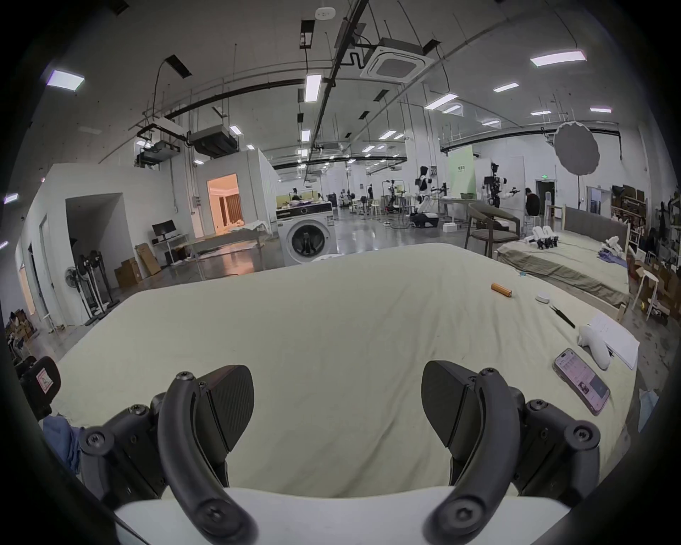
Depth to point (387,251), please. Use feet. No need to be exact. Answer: I'd estimate 3 ft.
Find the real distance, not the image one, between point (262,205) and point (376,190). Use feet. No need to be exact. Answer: Around 15 ft.
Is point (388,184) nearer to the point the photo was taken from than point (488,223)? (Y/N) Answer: N
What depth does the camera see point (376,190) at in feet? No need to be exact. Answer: Depth: 26 ft.
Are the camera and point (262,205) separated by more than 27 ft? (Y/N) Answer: N
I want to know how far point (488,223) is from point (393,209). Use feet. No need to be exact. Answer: Best guess: 22 ft.
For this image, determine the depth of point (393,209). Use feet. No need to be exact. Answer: The camera is 26 ft from point (393,209).
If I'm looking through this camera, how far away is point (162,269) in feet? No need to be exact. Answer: That's 14 ft.
